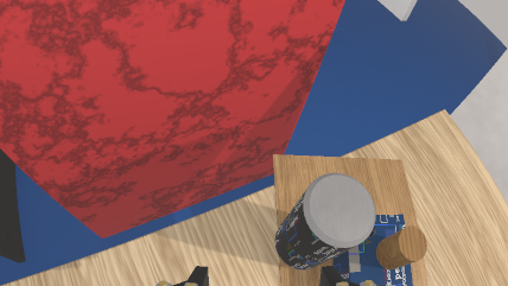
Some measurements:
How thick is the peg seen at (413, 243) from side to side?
Approx. 1.4 inches.
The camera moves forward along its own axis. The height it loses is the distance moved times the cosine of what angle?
Approx. 34 degrees.
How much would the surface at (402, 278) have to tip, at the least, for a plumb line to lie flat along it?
Approx. 90 degrees.
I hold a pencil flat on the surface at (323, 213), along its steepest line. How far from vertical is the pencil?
Approx. 90 degrees.
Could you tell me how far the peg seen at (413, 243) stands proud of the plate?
Approx. 1.8 inches.
